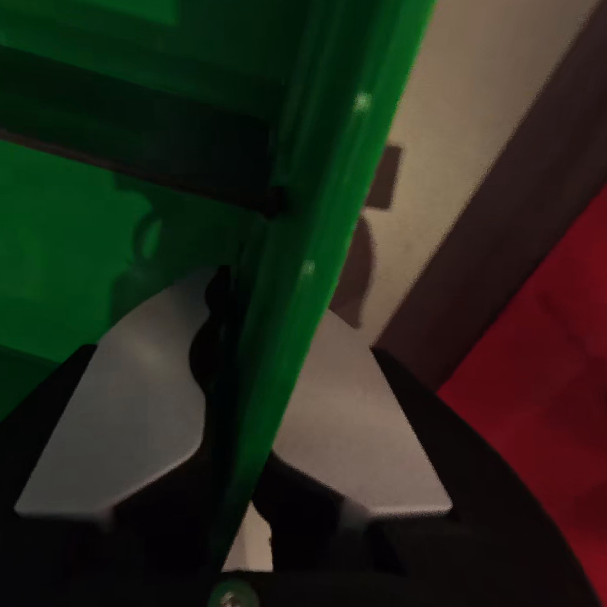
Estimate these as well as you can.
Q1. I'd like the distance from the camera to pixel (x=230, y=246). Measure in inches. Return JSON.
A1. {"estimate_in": 6.2}

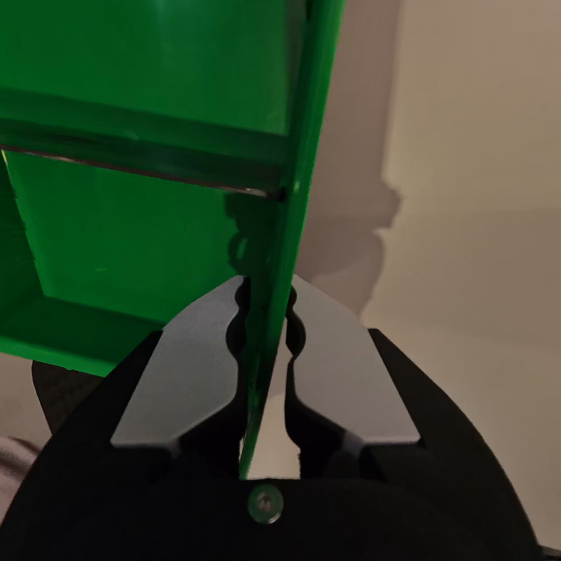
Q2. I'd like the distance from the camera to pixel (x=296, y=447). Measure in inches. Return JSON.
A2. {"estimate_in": 11.0}

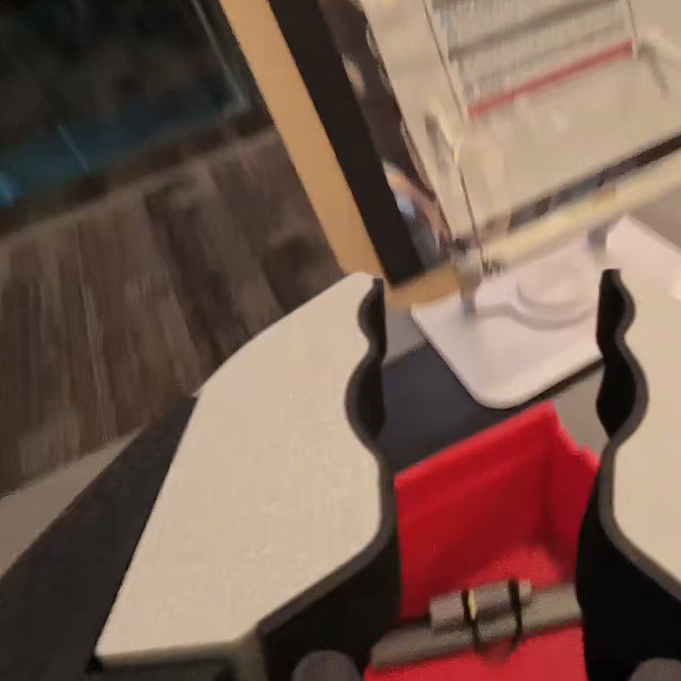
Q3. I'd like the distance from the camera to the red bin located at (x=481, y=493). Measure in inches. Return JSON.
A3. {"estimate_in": 13.6}

